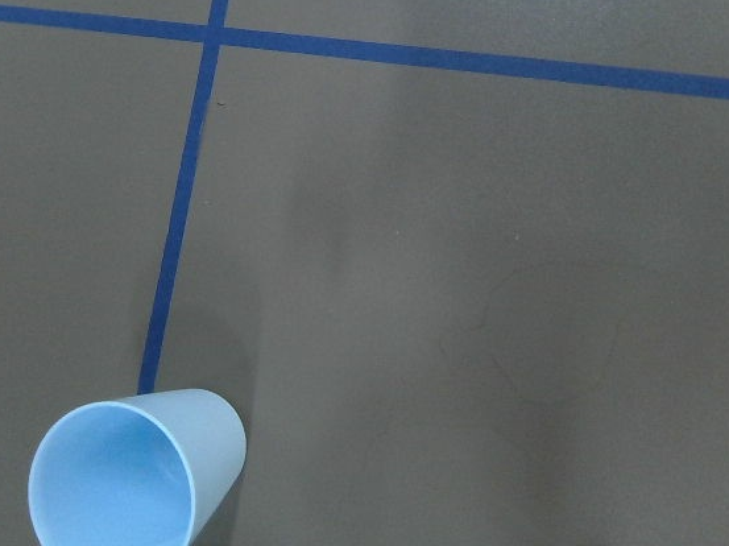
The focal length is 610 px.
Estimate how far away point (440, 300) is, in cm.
30.8
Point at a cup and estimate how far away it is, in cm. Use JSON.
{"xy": [128, 472], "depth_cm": 30.6}
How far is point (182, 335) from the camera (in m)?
0.335
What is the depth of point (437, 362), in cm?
30.6
